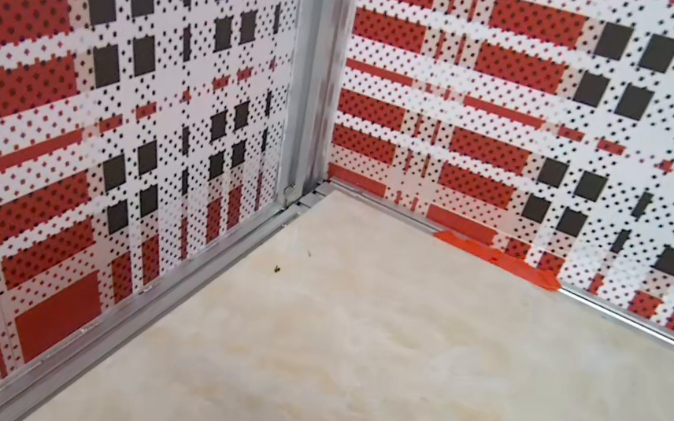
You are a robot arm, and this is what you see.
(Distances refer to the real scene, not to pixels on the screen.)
The point at (266, 210) and the point at (467, 400) are 294 mm apart.
The point at (486, 216) and the point at (101, 44) are 361 mm apart.
The point at (430, 56) and the point at (411, 220) are 143 mm apart.
The point at (486, 216) sits 524 mm from the camera.
Depth comparison of the point at (467, 400) and the point at (266, 210): the farther is the point at (266, 210).
The nearer to the camera, of the point at (617, 248) and the point at (101, 44), is the point at (101, 44).
